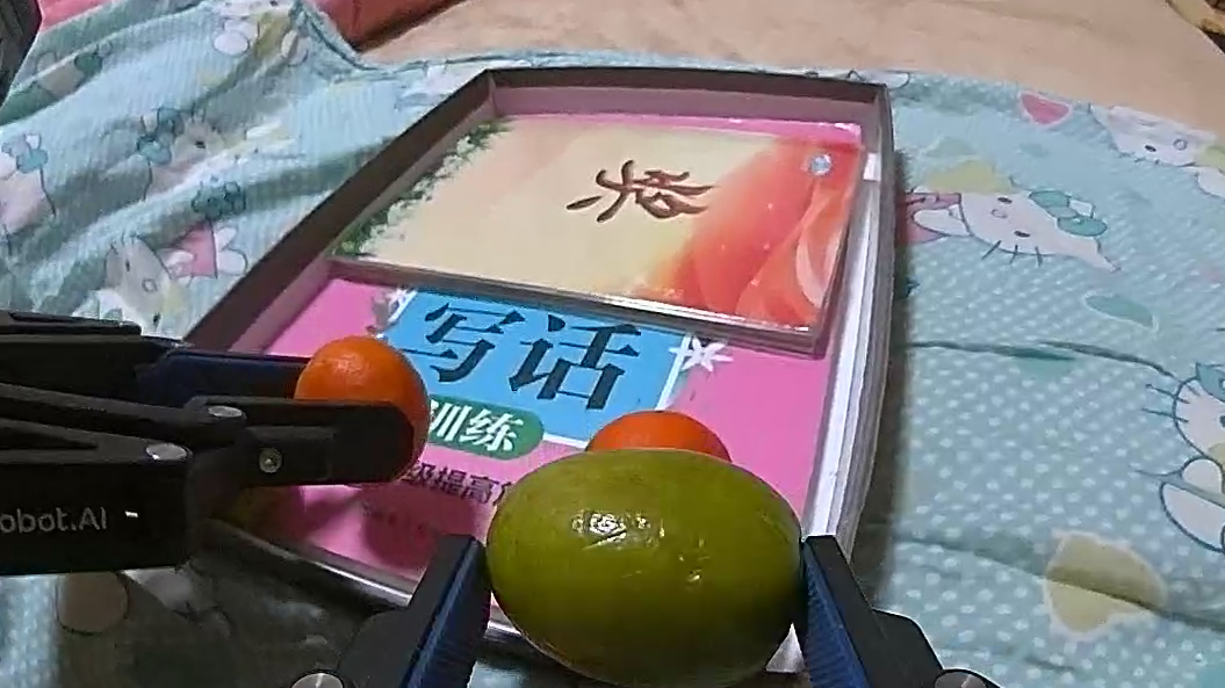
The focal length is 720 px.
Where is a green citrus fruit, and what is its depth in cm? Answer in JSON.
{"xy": [649, 569], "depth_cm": 10.3}
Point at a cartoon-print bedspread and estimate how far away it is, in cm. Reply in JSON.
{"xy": [1191, 460], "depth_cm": 17.1}
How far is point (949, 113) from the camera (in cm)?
35.8
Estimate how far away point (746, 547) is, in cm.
10.6
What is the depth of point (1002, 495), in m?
0.174
